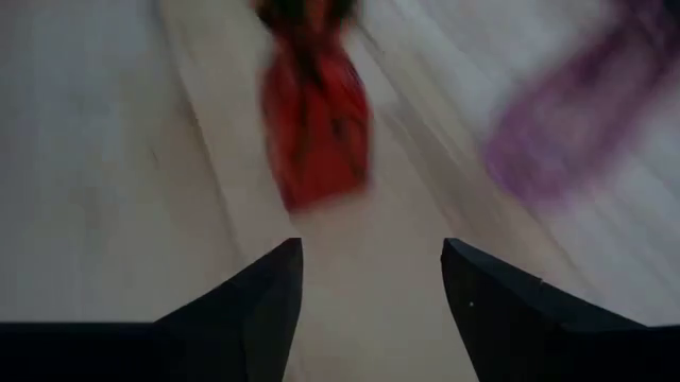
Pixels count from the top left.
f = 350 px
The spot at pixel (43,154) has a depth from the camera of 0.212m.
Of the spot at pixel (164,139) and the spot at pixel (381,324), the one with the larger depth is the spot at pixel (164,139).
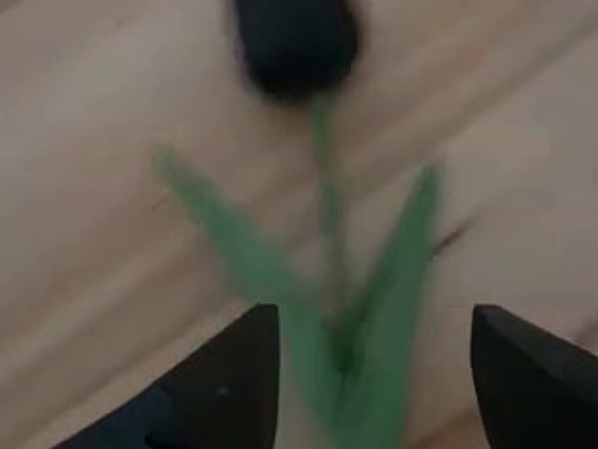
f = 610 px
The leafy stem at (359,359) has a depth from the camera of 0.150m.
Of the spot at pixel (336,61) and the spot at pixel (587,436), the one with the larger depth is the spot at pixel (336,61).
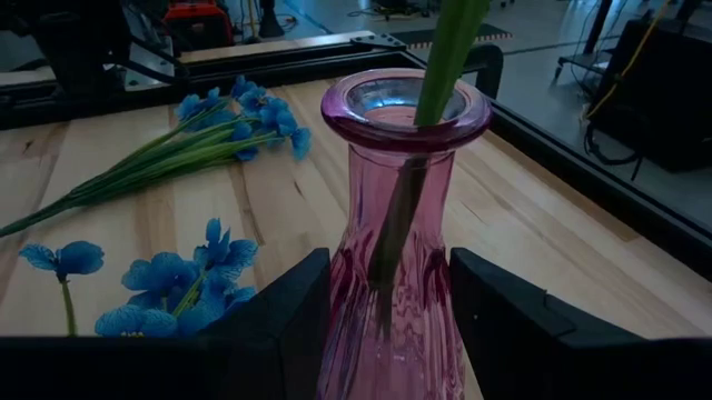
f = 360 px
The green stem at (439,67) has a depth from the camera of 0.071m.
Of the spot at pixel (180,292) and the spot at pixel (592,306), the one with the larger depth is the spot at pixel (592,306).
